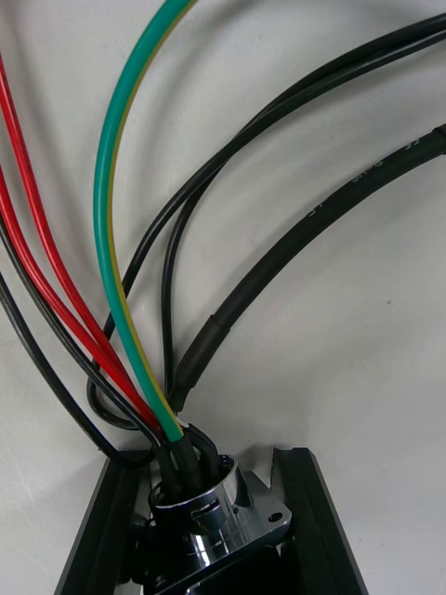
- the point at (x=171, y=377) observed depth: 9.1 cm
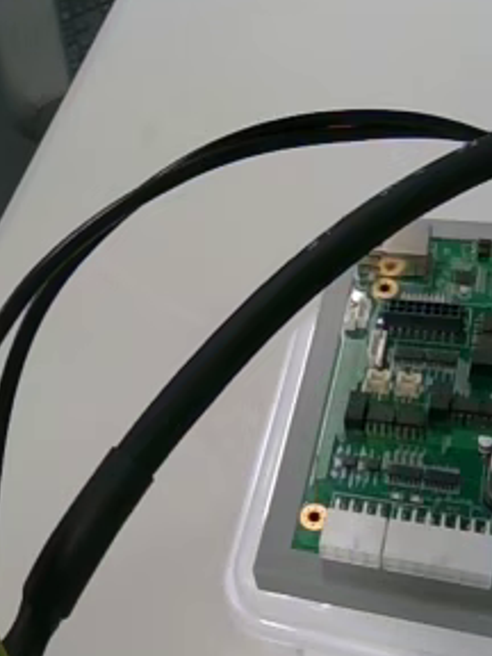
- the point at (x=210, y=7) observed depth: 75.8 cm
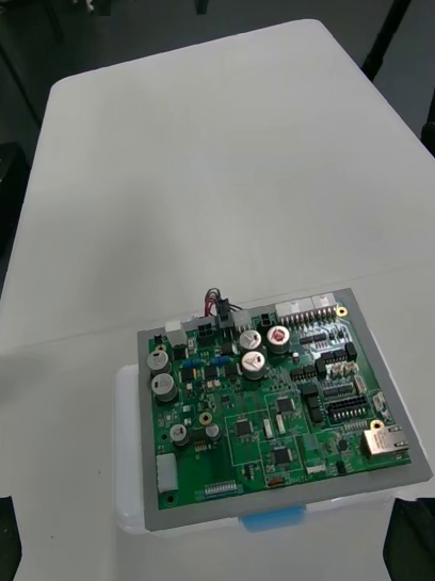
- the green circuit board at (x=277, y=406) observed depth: 31.0 cm
